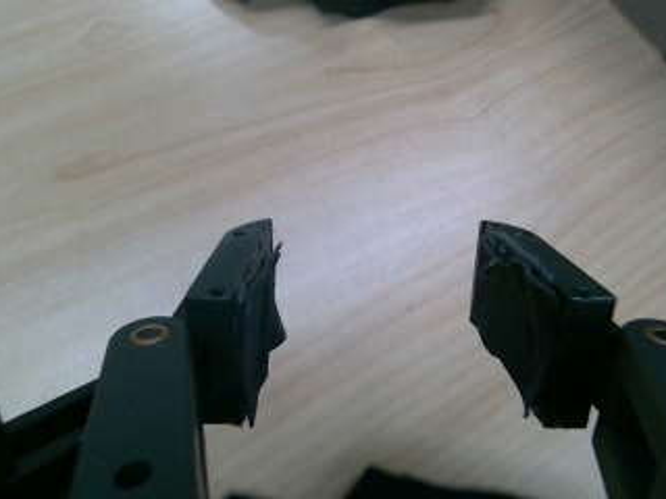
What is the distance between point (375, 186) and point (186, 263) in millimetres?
79

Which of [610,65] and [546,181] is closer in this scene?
[546,181]

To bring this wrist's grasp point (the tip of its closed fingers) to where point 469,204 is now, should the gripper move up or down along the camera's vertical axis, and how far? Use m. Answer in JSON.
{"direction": "up", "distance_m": 0.020}

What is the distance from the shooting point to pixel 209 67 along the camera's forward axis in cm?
19.2

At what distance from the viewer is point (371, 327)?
0.16 metres

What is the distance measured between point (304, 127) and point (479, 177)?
0.08m

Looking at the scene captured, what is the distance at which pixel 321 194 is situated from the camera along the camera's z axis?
179 millimetres

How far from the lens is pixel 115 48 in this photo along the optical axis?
0.19m

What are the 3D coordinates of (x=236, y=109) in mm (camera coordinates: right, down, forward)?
(-40, -58, 187)

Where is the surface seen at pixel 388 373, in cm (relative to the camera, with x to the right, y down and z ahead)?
(2.0, 4.4, 16.0)

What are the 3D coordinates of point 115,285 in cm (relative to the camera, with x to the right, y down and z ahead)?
(-7.6, 1.3, 15.8)

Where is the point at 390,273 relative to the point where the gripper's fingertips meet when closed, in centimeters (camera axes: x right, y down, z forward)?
(1.2, 0.7, 6.1)

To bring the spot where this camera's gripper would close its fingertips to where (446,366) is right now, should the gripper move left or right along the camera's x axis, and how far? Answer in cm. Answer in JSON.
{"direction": "right", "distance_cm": 3.2}

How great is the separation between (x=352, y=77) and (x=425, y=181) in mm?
58

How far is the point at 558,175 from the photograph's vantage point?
197 mm

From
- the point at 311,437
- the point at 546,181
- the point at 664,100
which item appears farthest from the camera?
the point at 664,100

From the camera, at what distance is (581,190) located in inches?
7.71

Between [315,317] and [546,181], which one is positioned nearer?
[315,317]

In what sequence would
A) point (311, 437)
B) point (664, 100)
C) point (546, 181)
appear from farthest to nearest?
point (664, 100)
point (546, 181)
point (311, 437)

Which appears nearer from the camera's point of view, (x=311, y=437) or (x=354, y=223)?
(x=311, y=437)

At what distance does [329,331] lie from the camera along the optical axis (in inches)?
6.38

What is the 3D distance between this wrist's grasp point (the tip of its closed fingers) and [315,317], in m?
0.06

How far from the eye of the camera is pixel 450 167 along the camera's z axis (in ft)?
0.63

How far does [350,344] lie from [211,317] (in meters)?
0.09

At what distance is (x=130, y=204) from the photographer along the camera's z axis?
0.17 meters

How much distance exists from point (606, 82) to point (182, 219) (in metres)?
0.21

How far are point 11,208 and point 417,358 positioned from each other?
0.513 feet
